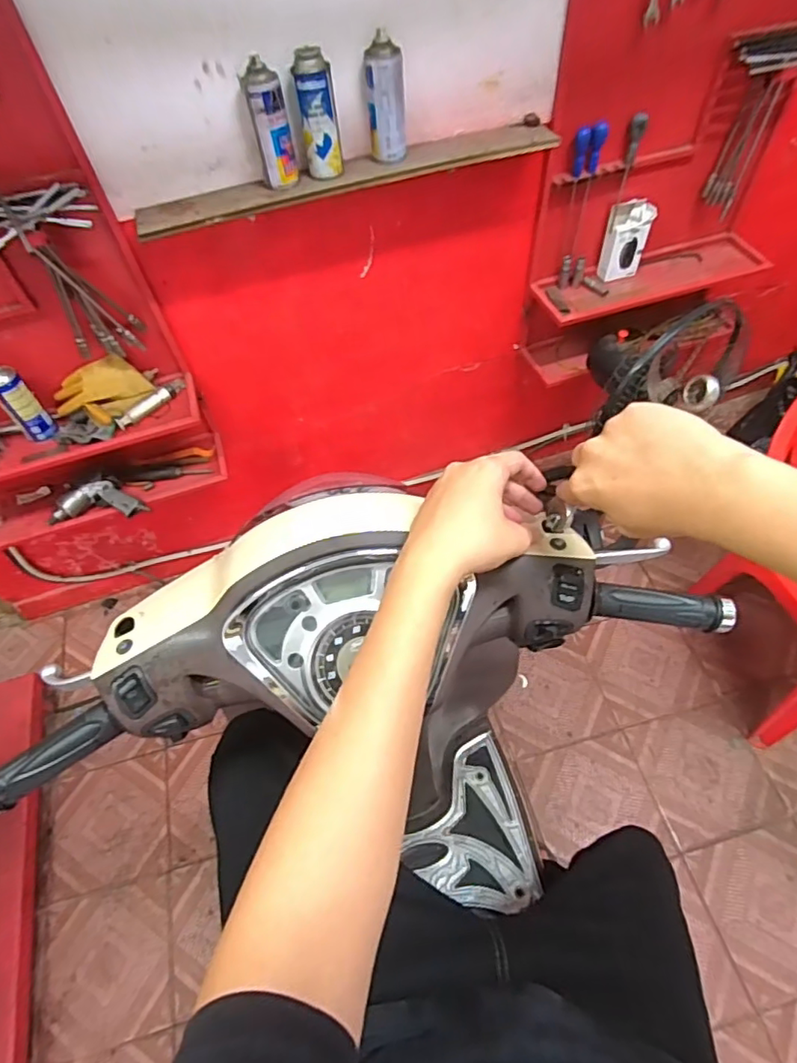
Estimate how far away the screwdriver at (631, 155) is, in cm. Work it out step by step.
Opposite edges: (646, 112), (617, 200)
Real size across the view: about 20.0 cm
Size in pixels = sqrt((646 - 617)^2 + (200 - 112)^2) = 93 px
Focal length: about 560 px
Distance = focal length * real size / size in pixels = 560 * 20.0 / 93 = 120.4 cm
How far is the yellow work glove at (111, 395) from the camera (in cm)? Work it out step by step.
Opposite edges: (57, 417), (134, 367)
Real size across the view: about 19.6 cm
Size in pixels = sqrt((134 - 57)^2 + (417 - 367)^2) = 92 px
Distance = focal length * real size / size in pixels = 560 * 19.6 / 92 = 119.3 cm
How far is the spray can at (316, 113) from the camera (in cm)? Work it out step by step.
Opposite edges: (305, 46), (329, 180)
Real size across the view: about 23.1 cm
Size in pixels = sqrt((329 - 305)^2 + (180 - 46)^2) = 136 px
Distance = focal length * real size / size in pixels = 560 * 23.1 / 136 = 95.1 cm
